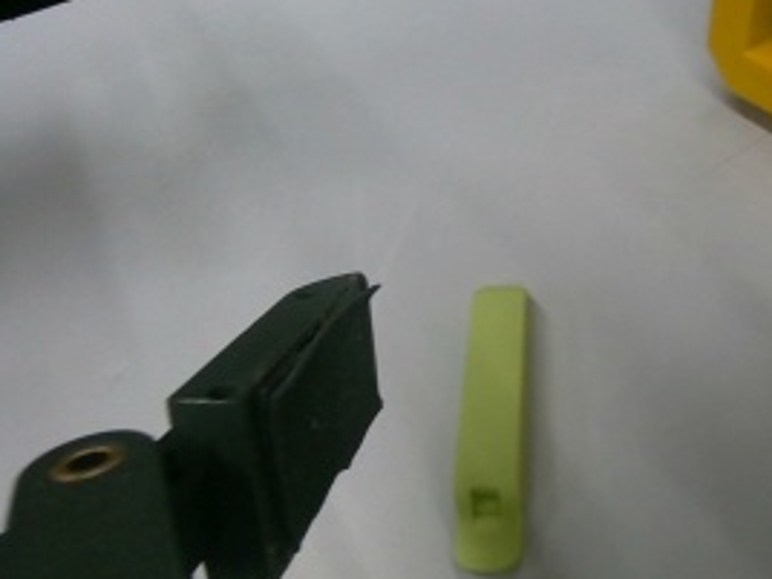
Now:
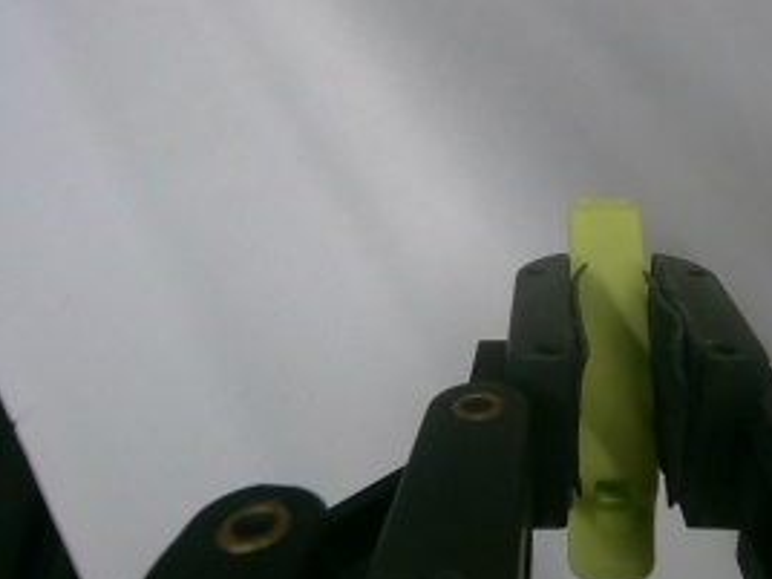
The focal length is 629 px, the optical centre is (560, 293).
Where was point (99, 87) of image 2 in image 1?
out of view
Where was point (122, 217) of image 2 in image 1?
out of view
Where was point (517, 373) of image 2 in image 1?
on the gripper
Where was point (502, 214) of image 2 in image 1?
out of view
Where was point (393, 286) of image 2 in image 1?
out of view
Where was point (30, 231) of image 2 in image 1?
out of view
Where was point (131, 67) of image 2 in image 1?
out of view
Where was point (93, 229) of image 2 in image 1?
out of view
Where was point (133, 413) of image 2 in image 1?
out of view
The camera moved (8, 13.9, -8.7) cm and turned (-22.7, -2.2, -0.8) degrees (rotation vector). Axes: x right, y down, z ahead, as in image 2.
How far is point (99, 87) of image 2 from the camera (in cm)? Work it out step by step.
Same point in image 1: out of view, so can't triangulate
Depth ≈ 20.7 cm
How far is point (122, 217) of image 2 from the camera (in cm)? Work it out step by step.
Same point in image 1: out of view, so can't triangulate
Depth ≈ 19.3 cm
